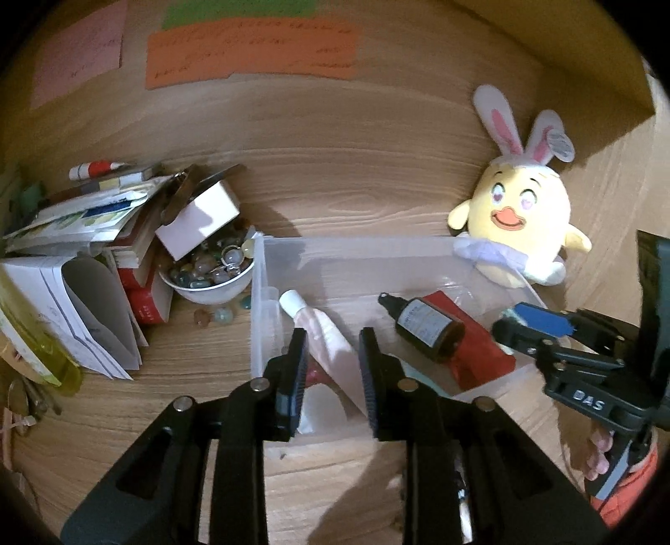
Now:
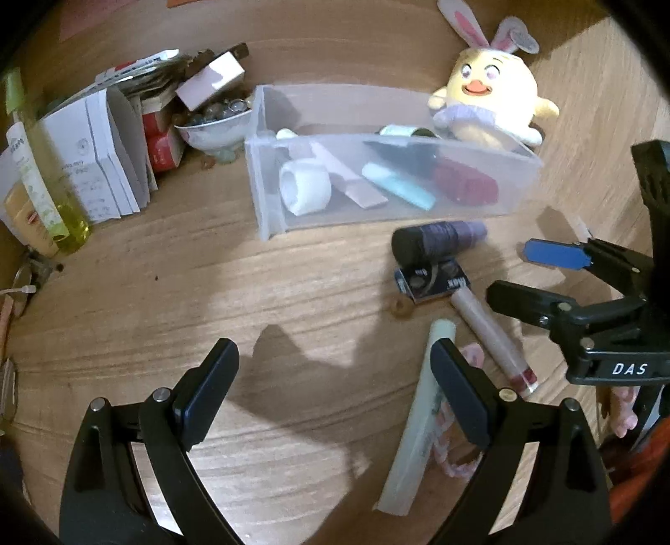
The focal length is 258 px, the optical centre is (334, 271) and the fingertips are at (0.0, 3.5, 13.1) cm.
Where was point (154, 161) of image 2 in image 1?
[140, 316]
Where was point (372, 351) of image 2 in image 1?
out of view
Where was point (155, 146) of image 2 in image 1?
[139, 303]
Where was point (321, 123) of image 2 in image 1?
[332, 279]
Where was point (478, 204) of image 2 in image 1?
[494, 378]
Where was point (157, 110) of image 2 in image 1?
[134, 266]
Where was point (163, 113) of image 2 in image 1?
[142, 264]
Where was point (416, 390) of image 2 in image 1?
out of view
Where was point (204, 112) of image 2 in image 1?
[193, 263]
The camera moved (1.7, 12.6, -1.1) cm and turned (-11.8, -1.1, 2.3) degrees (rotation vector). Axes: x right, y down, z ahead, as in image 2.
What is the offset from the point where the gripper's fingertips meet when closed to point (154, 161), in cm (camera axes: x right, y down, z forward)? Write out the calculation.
Match in image 1: (140, 316)
Lens distortion: too large to triangulate
Depth by eye ~ 20.6 cm
Right of the camera ~ -19.3 cm
Down from the camera ~ -11.7 cm
Offset = (right, down, depth) - fingertips = (-19.3, -11.7, 20.6) - (0.0, 3.5, 13.1) = (-19.3, -15.2, 7.5) cm
If I closed now, would that point be between the fingertips? no
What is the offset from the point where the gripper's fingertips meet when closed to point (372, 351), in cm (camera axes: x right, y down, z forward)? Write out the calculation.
Match in image 1: out of view, so can't triangulate
Depth by eye ~ 13.6 cm
Right of the camera ~ 2.1 cm
Down from the camera ~ 4.4 cm
Offset = (right, down, depth) - fingertips = (2.1, 4.4, 13.6) - (0.0, 3.5, 13.1) = (2.1, 0.9, 0.5) cm
If I closed now, would that point be between the fingertips? maybe
